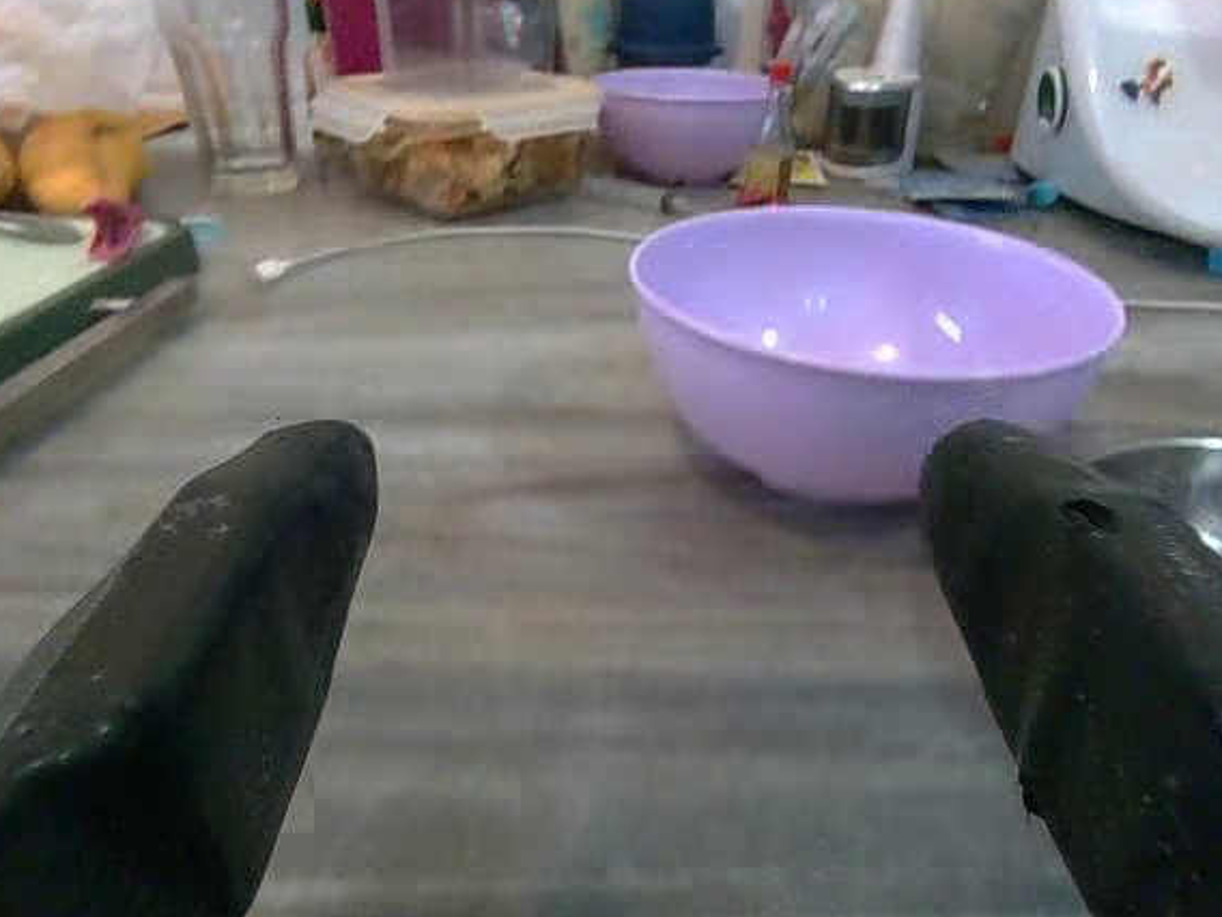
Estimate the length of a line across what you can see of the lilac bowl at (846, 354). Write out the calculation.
Real size ≈ 11.5 cm
Opposite edges: (652, 354), (1111, 354)
Apparent size = 1111 - 652 = 459 px
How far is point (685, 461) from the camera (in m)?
0.285
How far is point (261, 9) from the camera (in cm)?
54.6
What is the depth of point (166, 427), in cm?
30.3
